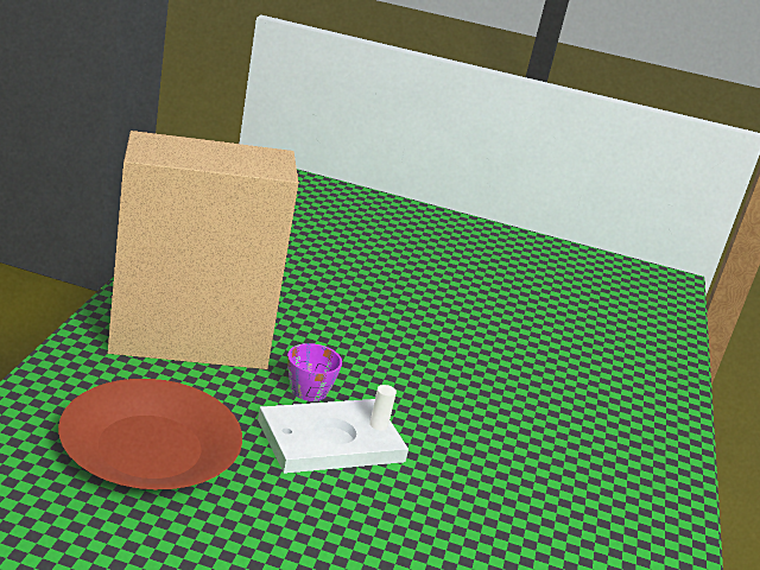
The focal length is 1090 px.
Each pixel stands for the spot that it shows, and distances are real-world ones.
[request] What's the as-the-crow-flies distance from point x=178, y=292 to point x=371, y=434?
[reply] 24.3 centimetres
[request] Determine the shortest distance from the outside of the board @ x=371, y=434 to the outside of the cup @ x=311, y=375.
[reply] 1.9 centimetres
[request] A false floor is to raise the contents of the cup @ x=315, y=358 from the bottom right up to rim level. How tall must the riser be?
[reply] 3.3 centimetres
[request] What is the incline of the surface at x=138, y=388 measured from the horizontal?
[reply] 30 degrees
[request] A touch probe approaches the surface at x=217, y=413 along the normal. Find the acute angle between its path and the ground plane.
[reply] 61 degrees
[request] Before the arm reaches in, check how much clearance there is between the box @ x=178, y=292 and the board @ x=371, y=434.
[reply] 8.6 centimetres
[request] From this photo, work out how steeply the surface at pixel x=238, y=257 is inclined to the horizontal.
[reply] 90 degrees
